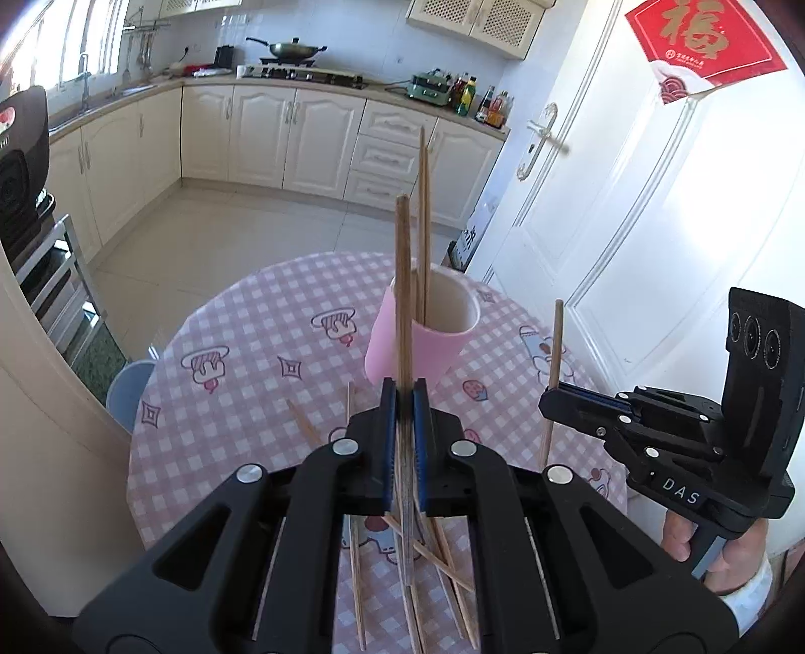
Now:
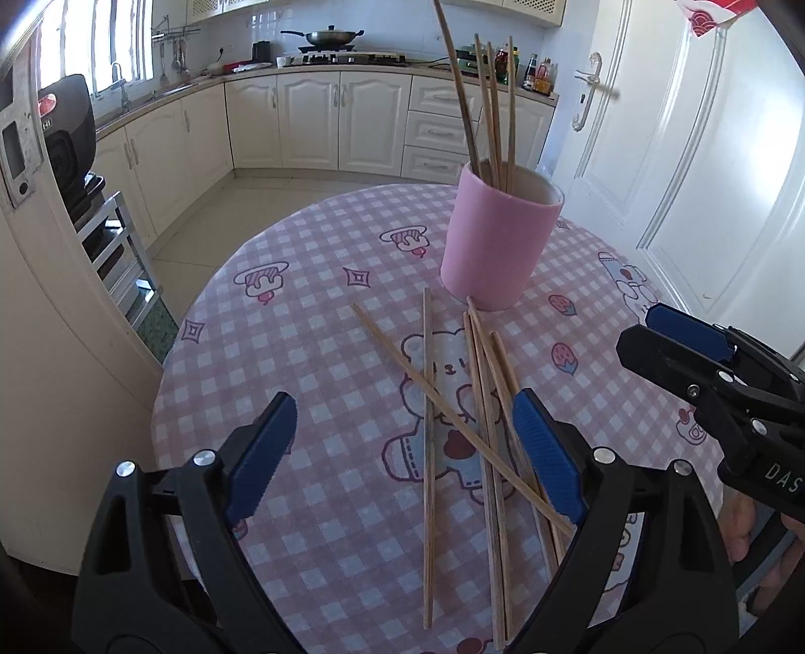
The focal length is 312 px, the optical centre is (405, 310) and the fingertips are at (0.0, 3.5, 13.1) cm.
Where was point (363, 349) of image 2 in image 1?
[297, 441]
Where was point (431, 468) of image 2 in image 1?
[355, 538]
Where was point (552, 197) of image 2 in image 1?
[469, 317]
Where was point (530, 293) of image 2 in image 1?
[445, 381]
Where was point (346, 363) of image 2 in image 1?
[283, 453]
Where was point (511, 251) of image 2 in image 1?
[424, 365]
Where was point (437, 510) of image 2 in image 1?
[362, 569]
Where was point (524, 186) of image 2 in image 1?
[441, 305]
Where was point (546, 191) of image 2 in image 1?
[464, 307]
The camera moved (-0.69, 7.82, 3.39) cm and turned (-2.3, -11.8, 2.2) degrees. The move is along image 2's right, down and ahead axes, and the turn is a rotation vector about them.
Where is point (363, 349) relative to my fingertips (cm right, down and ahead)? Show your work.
Same point in image 1: (297, 441)
Lens distortion: too large to triangulate
Depth by eye: about 22.6 cm
Right of the camera = (x - centre x) * depth / focal length = (363 - 405) * 22.6 / 312 = -3.0 cm
Down from the camera = (y - centre y) * depth / focal length = (349 - 310) * 22.6 / 312 = 2.8 cm
From the fingertips = (right, down, depth) - fingertips = (-3.0, 2.8, 22.6) - (0.0, 3.5, 13.1) = (-3.0, -0.7, 9.5) cm
Would closing now pinch that exact spot? no
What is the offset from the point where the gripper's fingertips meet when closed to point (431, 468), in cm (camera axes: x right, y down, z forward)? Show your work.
Same point in image 1: (355, 538)
Lens distortion: too large to triangulate
Depth by eye: about 16.9 cm
Right of the camera: about 1.6 cm
Down from the camera: about 9.5 cm
From the fingertips = (right, down, depth) - fingertips = (1.6, 9.5, 16.9) - (0.0, 3.5, 13.1) = (1.6, 6.0, 3.8) cm
Would closing now pinch that exact spot? no
